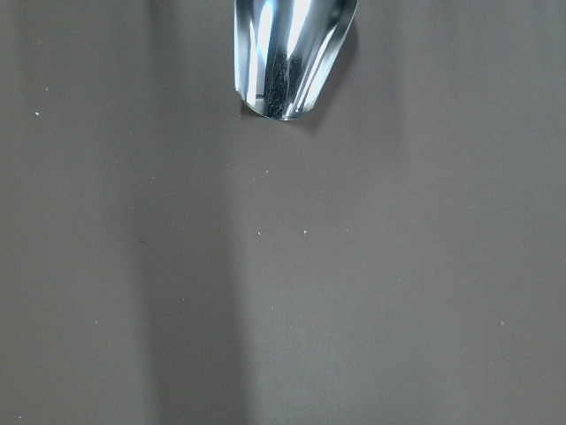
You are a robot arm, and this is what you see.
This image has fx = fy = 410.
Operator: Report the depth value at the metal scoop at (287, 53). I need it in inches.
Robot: It's about 13.2 in away.
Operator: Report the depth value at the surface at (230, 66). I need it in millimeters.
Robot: 360 mm.
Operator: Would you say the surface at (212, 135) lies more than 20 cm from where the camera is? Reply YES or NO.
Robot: YES
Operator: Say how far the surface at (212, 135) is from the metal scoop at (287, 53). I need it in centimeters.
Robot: They're about 9.5 cm apart.
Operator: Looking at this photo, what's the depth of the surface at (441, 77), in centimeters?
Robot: I'd say 35.4 cm.
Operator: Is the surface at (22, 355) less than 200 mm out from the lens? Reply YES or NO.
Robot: NO
